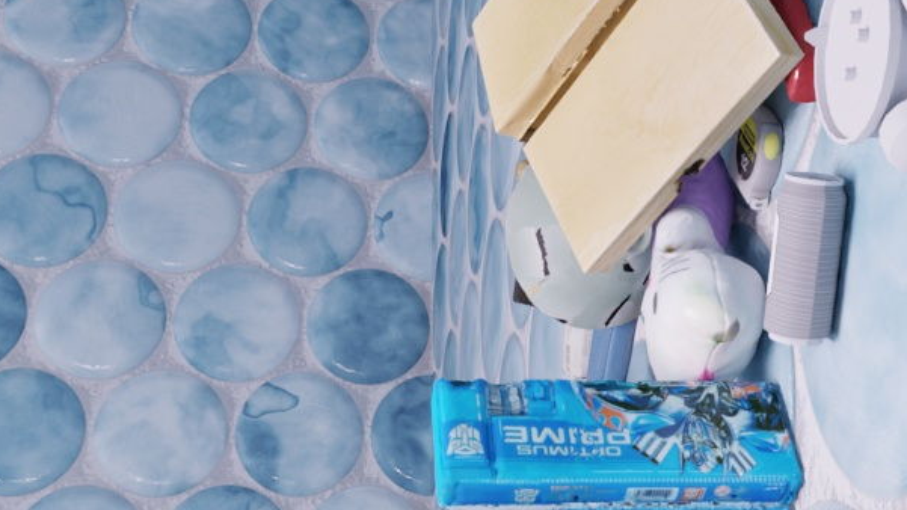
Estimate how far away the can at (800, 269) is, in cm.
88.4
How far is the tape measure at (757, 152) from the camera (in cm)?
102.4
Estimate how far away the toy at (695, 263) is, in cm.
104.8
